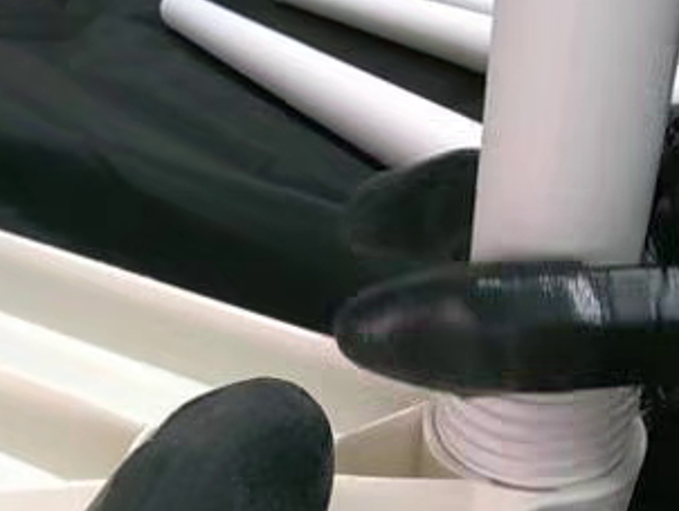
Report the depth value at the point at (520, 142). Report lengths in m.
0.17 m.
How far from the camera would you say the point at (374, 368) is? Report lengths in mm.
177 mm.
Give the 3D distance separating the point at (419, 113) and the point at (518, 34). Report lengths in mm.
224 mm.
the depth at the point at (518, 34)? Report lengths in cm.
16 cm.
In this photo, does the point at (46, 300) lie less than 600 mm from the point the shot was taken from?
Yes.
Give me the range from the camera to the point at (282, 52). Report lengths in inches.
18 in.
